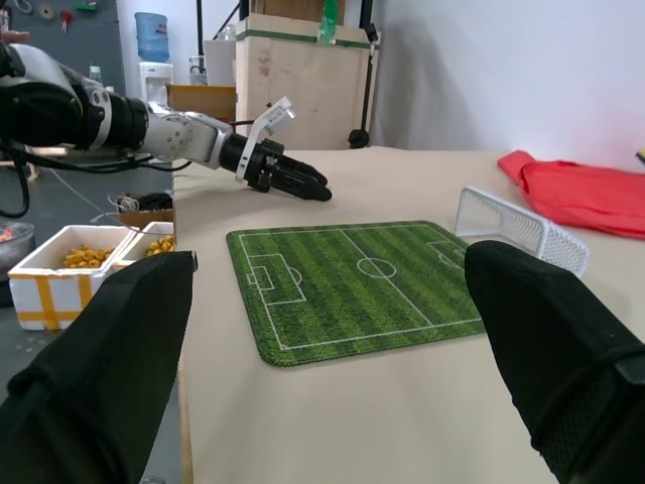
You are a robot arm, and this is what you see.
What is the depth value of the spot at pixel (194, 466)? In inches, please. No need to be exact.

6

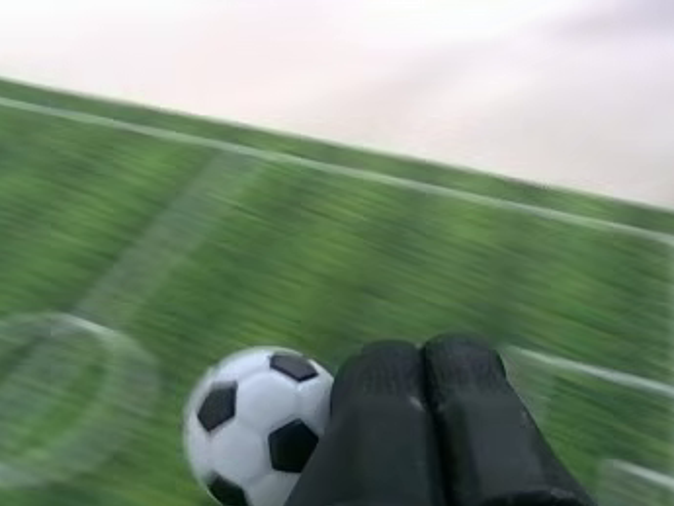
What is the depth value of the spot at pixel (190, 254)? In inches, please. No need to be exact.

6

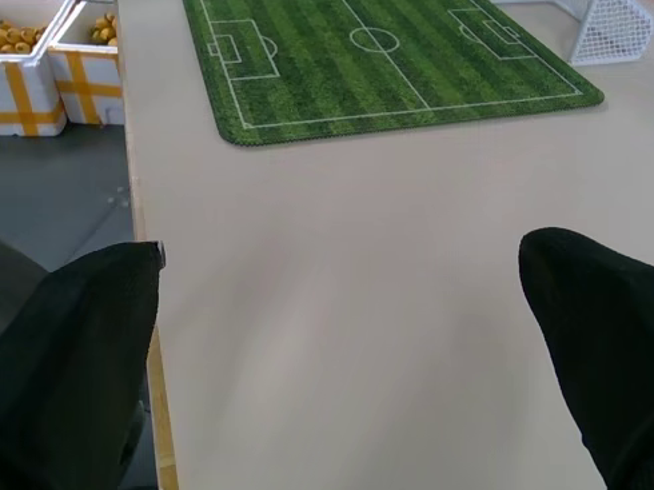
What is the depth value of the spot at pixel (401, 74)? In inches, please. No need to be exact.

12

